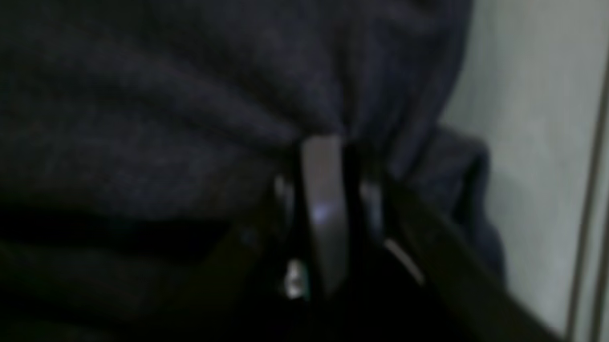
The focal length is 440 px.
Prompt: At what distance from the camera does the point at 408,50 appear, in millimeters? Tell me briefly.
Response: Somewhere near 126 mm.

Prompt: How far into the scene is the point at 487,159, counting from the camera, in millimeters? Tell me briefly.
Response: Approximately 125 mm.

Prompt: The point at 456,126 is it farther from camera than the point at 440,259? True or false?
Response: True.

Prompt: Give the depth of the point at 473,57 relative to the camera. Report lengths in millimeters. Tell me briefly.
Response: Somewhere near 138 mm.

